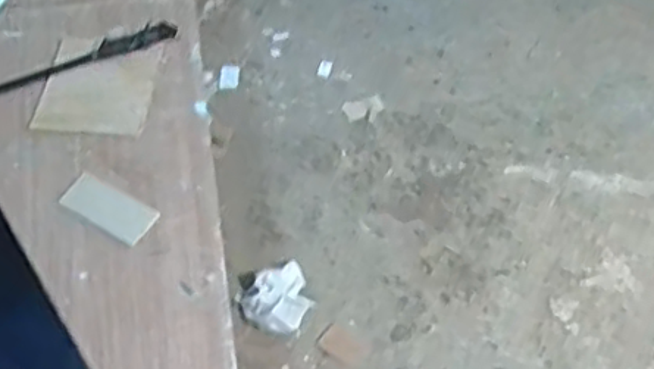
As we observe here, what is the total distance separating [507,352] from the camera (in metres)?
1.589

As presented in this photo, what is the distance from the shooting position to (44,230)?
32.44 inches

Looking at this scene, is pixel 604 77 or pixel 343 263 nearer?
pixel 343 263

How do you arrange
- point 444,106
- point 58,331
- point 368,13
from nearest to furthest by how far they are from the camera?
1. point 58,331
2. point 444,106
3. point 368,13

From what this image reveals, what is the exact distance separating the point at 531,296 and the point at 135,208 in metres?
1.022

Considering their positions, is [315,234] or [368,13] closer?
[315,234]

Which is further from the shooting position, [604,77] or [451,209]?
[604,77]

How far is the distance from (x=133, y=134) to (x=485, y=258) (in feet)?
3.202

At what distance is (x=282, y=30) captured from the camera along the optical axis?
204.6cm

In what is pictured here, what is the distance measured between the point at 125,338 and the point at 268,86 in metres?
1.223

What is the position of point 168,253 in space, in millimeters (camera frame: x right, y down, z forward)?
(-152, 66, 810)

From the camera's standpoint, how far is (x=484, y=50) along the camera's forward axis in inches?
81.48

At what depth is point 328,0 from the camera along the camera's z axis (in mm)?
2131

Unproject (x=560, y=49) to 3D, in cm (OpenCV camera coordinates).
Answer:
(55.2, -32.0, 201.0)

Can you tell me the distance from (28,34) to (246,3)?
1162 millimetres

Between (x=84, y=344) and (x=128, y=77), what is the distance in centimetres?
31.3

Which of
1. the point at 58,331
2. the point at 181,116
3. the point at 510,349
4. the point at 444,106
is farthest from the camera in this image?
the point at 444,106

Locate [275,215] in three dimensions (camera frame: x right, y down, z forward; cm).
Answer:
(-10.4, 6.2, 172.1)

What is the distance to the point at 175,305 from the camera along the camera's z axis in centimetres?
77.3

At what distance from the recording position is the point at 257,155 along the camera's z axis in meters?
1.795

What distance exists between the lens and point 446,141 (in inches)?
72.46

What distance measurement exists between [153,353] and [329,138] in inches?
44.68

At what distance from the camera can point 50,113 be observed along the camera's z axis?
0.897m
